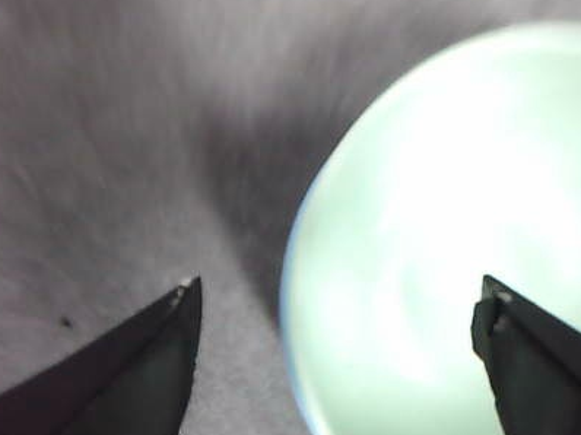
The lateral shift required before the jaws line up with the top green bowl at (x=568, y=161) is 7.9 cm right.
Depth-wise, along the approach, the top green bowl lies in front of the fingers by 10.0 cm.
